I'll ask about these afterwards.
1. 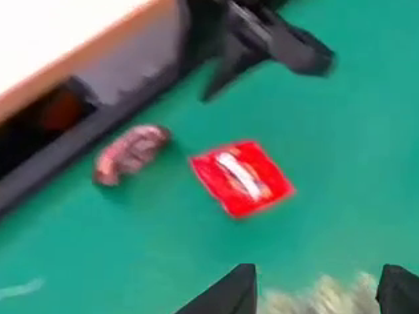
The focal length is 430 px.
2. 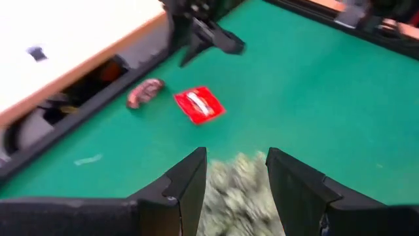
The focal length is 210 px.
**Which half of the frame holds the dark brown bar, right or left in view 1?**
left

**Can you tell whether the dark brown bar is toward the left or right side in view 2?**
left

